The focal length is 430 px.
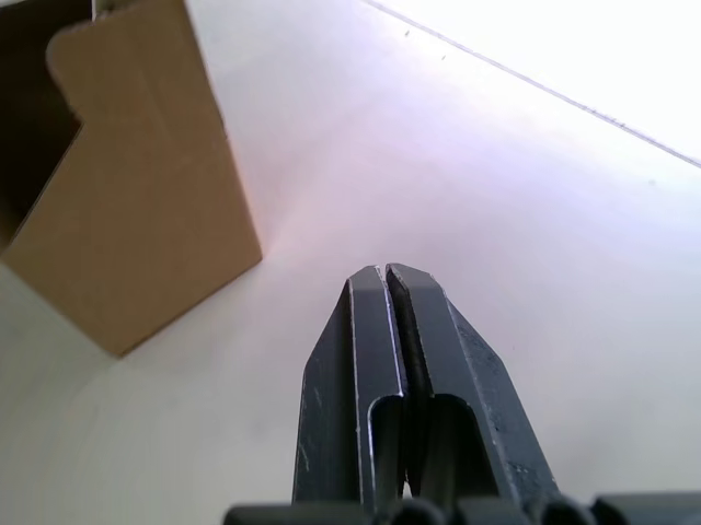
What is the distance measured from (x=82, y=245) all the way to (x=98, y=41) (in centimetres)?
5.9

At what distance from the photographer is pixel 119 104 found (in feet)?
0.351

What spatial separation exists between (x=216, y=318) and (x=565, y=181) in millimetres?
162

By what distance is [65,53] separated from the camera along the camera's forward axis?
0.093 meters

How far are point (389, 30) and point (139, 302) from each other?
23.5cm

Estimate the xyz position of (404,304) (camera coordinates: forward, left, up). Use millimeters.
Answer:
(76, -9, -8)

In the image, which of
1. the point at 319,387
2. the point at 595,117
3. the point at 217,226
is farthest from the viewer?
the point at 595,117

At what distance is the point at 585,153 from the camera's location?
0.203m

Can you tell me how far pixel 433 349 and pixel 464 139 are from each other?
171mm

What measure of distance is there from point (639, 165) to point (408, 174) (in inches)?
4.13

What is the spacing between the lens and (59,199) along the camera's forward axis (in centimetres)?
11.3

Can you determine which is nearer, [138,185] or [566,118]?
[138,185]

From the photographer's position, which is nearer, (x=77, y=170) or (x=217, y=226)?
(x=77, y=170)

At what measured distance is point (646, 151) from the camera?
20.0 centimetres

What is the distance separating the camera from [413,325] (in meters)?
0.071

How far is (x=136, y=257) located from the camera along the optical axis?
141 mm

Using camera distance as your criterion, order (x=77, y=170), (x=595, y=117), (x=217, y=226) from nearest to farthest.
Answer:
1. (x=77, y=170)
2. (x=217, y=226)
3. (x=595, y=117)

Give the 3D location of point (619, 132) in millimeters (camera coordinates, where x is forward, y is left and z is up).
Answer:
(209, -129, 63)

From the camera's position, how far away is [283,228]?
0.630 ft

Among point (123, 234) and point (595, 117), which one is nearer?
point (123, 234)

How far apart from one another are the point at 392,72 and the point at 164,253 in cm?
17.6

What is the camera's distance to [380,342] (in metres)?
0.068

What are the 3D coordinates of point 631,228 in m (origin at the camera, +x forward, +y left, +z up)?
(0.175, -0.113, 0.014)
